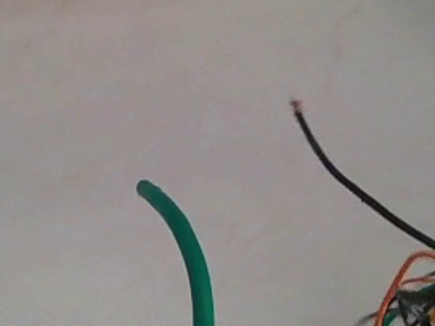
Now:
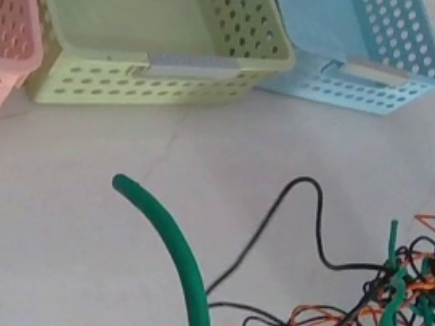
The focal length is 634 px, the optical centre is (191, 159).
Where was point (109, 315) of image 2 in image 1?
[309, 201]
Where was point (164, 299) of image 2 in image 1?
[374, 181]
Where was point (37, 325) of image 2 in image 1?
[223, 214]
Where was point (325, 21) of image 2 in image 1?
out of view
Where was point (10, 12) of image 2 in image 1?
out of view
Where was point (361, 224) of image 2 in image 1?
out of view
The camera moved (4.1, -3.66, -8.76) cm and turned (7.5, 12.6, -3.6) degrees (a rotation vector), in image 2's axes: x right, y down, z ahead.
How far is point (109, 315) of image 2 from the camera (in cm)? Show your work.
Same point in image 1: (309, 201)
Lens distortion: small
Without the rotation = (309, 201) rotated by (-7.5, -12.6, 3.6) degrees = (163, 287)
Shift in x = 163 − 109 = 54 px
Pixels from centre = 163 − 191 = -28 px
Depth = (focal length × move right − pixels from centre × move ahead) ÷ shift = (634 × 4.1 − (-28) × (-8.76)) ÷ 54 = (2599.4 − 245.28) ÷ 54 = 2354.12 ÷ 54 = 43.6 cm
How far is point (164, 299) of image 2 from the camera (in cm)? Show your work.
Same point in image 1: (374, 181)
Lens distortion: small
Without the rotation = (374, 181) rotated by (-7.5, -12.6, 3.6) degrees = (227, 270)
Shift in x = 227 − 164 = 63 px
Pixels from centre = 227 − 191 = 36 px
Depth = (focal length × move right − pixels from centre × move ahead) ÷ shift = (634 × 4.1 − 36 × (-8.76)) ÷ 63 = (2599.4 − (-315.36)) ÷ 63 = 2914.76 ÷ 63 = 46.3 cm
